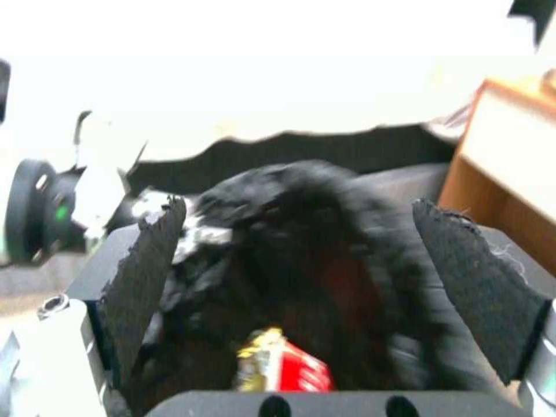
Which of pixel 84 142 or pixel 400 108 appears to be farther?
pixel 400 108

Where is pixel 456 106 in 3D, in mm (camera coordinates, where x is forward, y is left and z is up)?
(788, -496, 214)

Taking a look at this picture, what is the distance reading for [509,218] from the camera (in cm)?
95.7

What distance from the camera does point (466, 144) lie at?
2.575ft

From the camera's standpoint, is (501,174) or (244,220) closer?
(244,220)

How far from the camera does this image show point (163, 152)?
571mm

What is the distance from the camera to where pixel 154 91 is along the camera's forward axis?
51.1cm

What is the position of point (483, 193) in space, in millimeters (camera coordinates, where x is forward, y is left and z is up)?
(904, -657, 36)

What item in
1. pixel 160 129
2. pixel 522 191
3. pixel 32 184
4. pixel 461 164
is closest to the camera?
pixel 32 184

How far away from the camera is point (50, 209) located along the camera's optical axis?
0.731ft

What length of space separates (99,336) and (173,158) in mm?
599

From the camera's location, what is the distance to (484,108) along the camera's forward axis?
0.731m

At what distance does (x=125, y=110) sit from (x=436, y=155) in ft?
2.874

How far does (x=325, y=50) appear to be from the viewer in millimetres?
598

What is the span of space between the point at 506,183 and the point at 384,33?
415 millimetres

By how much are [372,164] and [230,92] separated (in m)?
0.470

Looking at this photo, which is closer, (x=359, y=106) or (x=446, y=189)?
(x=359, y=106)

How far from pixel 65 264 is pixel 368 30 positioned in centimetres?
80.6

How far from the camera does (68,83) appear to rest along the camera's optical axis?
48.8 cm

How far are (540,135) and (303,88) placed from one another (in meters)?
0.528

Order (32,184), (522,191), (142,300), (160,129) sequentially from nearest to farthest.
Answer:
(142,300) → (32,184) → (160,129) → (522,191)

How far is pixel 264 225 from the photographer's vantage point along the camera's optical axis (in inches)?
11.15

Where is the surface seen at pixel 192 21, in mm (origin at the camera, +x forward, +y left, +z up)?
(511, 156, 254)
